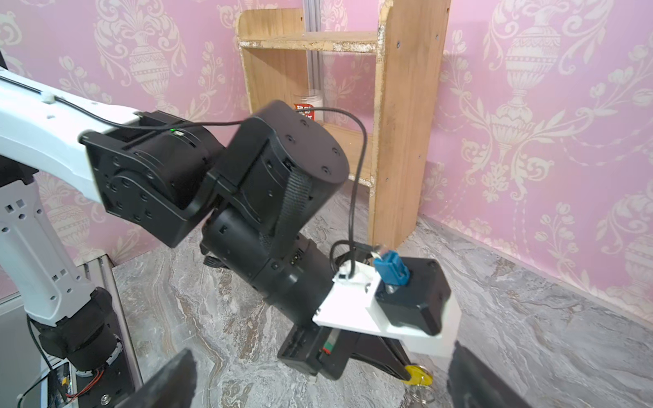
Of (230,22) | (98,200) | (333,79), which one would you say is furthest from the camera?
(333,79)

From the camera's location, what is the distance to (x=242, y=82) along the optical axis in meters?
0.796

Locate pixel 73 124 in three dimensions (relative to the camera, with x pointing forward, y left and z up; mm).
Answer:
(203, 189, 56)

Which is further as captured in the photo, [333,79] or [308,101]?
[333,79]

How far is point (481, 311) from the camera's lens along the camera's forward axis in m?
0.534

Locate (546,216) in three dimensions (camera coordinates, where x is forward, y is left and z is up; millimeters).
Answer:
(584, -457, -24)

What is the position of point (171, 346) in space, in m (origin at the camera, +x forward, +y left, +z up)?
(0.497, 0.282, -0.244)

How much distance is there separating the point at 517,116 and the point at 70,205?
994mm

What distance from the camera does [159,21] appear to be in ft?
2.052

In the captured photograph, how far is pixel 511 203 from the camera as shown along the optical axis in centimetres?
62.8

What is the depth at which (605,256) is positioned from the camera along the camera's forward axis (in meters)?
0.534

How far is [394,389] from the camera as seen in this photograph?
1.405 ft

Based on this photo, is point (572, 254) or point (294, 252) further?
point (572, 254)

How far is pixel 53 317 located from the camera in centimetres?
37.4

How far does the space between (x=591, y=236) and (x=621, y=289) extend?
0.353 feet

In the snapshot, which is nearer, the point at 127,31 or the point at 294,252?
the point at 294,252

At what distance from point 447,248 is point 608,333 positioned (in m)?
0.295

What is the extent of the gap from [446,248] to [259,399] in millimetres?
504

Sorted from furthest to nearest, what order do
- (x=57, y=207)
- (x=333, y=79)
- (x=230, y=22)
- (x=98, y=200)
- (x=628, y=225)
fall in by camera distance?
(x=333, y=79) → (x=230, y=22) → (x=57, y=207) → (x=628, y=225) → (x=98, y=200)

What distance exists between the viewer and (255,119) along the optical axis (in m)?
0.160

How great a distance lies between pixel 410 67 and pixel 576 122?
31.3cm

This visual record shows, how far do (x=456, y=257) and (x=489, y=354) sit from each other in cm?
22.4

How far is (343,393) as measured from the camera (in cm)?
42.5
